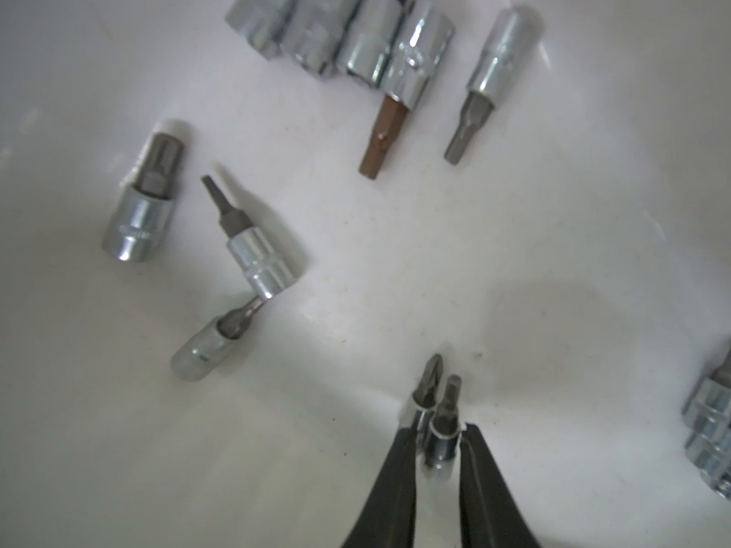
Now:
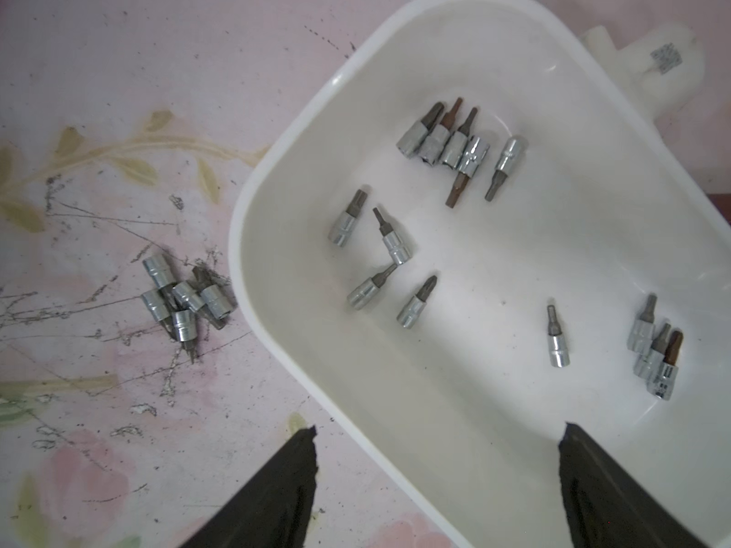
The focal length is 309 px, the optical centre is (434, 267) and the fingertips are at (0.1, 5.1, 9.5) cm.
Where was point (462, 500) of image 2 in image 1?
out of view
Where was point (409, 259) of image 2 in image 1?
[295, 281]
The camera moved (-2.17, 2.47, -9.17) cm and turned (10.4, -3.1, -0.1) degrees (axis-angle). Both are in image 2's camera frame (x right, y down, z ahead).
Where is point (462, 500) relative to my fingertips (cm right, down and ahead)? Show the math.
Same point in image 1: out of view, so can't triangulate
Estimated depth ~ 14.9 cm
Right of the camera ~ 1.3 cm
Down from the camera ~ 10.5 cm
From the fingertips = (right, down, depth) - fingertips = (1.3, 10.5, 14.9) - (0.1, 5.1, 9.5) = (1.2, 5.4, 5.4) cm
Between the fingers? no
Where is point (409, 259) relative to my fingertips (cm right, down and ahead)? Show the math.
Same point in image 1: (295, 281)
Lens distortion: small
Corrected for the turn = (295, 281) rotated by (-10.4, 3.1, 0.1) degrees = (311, 337)
Disparity in x = 311 - 409 = -98 px
Pixels from centre = 311 - 434 = -123 px
Depth = (focal length * move right - pixels from centre * move ahead) / disparity = (309 * (-2.17) - (-123) * (-9.17)) / (-98) = (-670.53 - 1127.91) / (-98) = -1798.44 / (-98) = 18.4 cm
Right of the camera = (x - centre x) * depth / focal length = (409 - 434) * 18.4 / 309 = -1.5 cm
Down from the camera = (y - centre y) * depth / focal length = (259 - 267) * 18.4 / 309 = -0.5 cm
From the fingertips = (right, down, depth) - fingertips = (-1.5, -0.5, 18.4) - (0.1, 5.1, 9.5) = (-1.6, -5.6, 8.9) cm
Between the fingers? no
